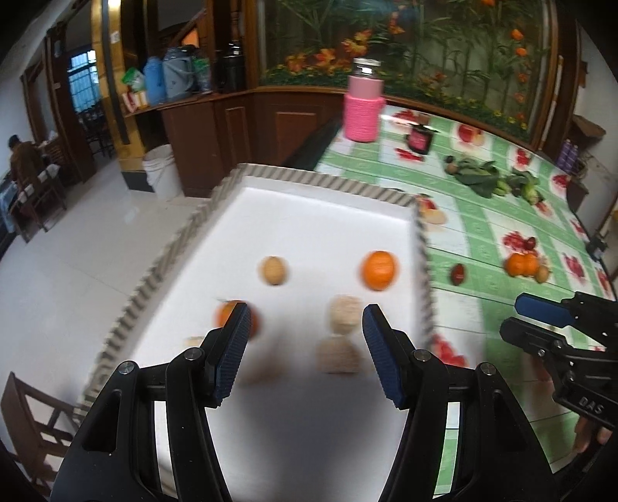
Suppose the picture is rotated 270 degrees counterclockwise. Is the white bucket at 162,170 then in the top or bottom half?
top
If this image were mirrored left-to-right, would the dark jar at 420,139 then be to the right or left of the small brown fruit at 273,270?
left
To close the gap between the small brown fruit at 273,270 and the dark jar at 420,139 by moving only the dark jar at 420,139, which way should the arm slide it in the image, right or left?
left
